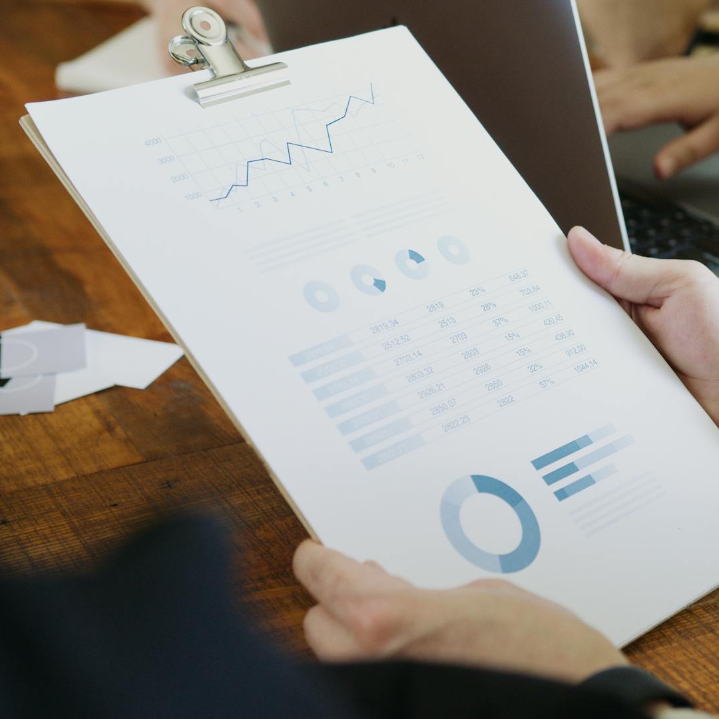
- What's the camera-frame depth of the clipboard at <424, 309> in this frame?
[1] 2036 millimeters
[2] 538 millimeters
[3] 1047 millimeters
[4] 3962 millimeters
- [2]
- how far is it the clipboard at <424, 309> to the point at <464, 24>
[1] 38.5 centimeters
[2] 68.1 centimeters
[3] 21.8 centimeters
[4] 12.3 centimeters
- [3]
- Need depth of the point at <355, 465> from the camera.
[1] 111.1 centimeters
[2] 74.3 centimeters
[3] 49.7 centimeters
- [3]
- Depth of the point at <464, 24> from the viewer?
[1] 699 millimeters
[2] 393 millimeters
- [1]
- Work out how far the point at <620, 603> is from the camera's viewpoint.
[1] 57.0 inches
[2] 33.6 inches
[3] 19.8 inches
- [3]
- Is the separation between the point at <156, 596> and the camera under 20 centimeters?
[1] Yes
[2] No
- [2]
